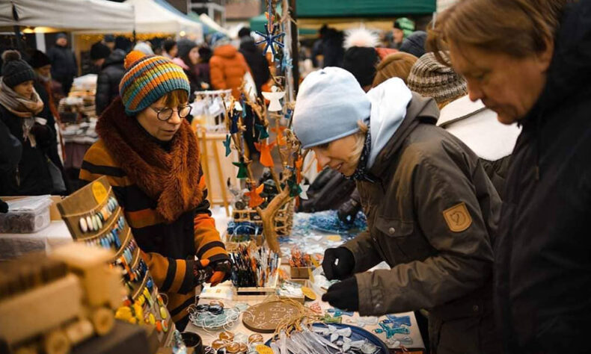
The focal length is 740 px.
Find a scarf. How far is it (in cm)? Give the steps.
Location: (155, 160)
Endpoints: (104, 113), (198, 204)
Size in the image = √((198 − 104)² + (204 − 113)²) = 131 px
Physical size ≈ 46.4 cm
Distance from the camera = focal length × physical size ÷ size in the image = 740 × 46.4 ÷ 131 = 262.1 cm
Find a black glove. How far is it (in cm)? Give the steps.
Location: (343, 295)
Endpoints: (322, 300), (357, 291)
Size in the image = √((357 − 322)² + (300 − 291)²) = 36 px
Physical size ≈ 10.7 cm
Distance from the camera = focal length × physical size ÷ size in the image = 740 × 10.7 ÷ 36 = 219.9 cm
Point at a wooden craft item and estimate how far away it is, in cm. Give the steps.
Location: (268, 316)
Endpoints: (243, 323), (297, 308)
Size in the image = √((297 − 243)² + (323 − 308)²) = 56 px
Physical size ≈ 20.1 cm
Distance from the camera = focal length × physical size ÷ size in the image = 740 × 20.1 ÷ 56 = 265.6 cm
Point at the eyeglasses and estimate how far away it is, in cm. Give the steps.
Location: (169, 111)
Endpoints: (154, 111), (190, 110)
Size in the image = √((190 − 154)² + (111 − 110)²) = 36 px
Physical size ≈ 12.6 cm
Distance from the camera = focal length × physical size ÷ size in the image = 740 × 12.6 ÷ 36 = 259.0 cm
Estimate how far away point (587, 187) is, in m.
1.75
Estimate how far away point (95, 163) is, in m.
2.54
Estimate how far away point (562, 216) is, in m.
1.78
